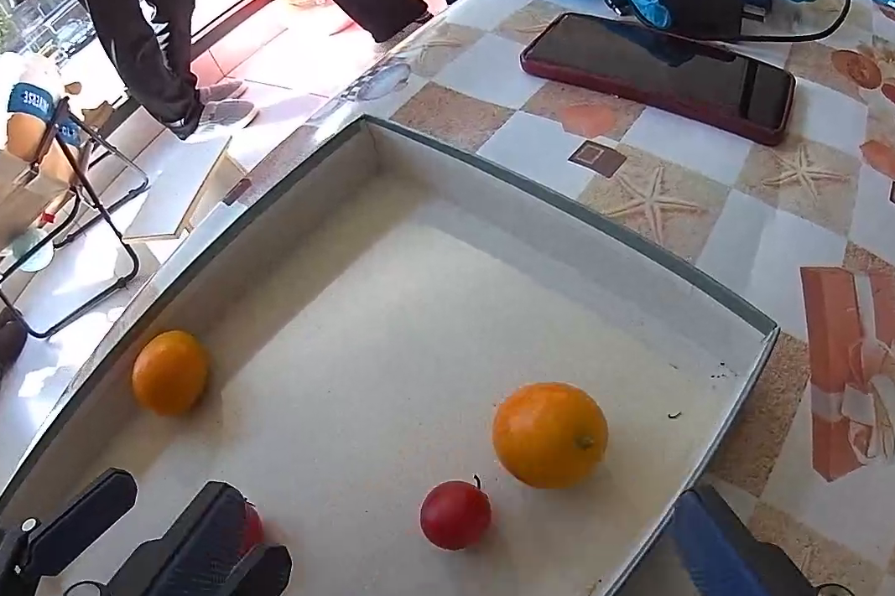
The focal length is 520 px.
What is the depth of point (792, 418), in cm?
15.9
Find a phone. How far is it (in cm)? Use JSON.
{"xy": [720, 87], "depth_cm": 23.9}
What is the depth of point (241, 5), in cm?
145.9
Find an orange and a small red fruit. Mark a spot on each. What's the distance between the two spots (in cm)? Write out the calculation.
Orange: pixel (552, 432), depth ≈ 14.3 cm
Small red fruit: pixel (454, 511), depth ≈ 15.1 cm
Difference in the image plane ≈ 3.8 cm
Depth difference = 15.1 - 14.3 = 0.8 cm
Total distance = √(difference in the image plane² + depth difference²) = √(3.8² + 0.8²) = 3.9 cm
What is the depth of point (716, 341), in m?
0.168
